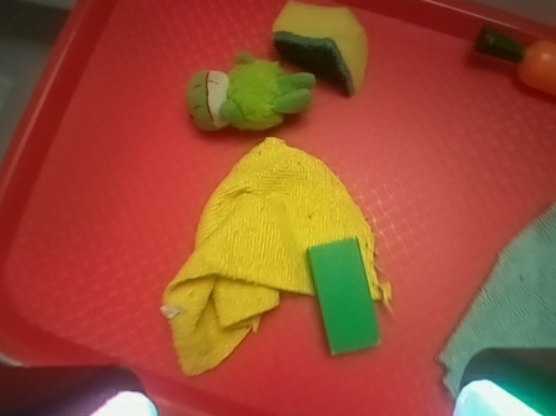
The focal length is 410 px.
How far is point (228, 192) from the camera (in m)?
0.23
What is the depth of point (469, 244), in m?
0.24
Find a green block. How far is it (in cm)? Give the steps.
Location: (343, 294)
Opposite edges: (331, 243), (357, 350)
Apparent size = √((357 − 331)² + (350 − 243)²) = 110 px
True size ≈ 6.0 cm
Depth = focal length × true size ÷ apparent size = 410 × 6.0 ÷ 110 = 22.4 cm
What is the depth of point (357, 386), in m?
0.23
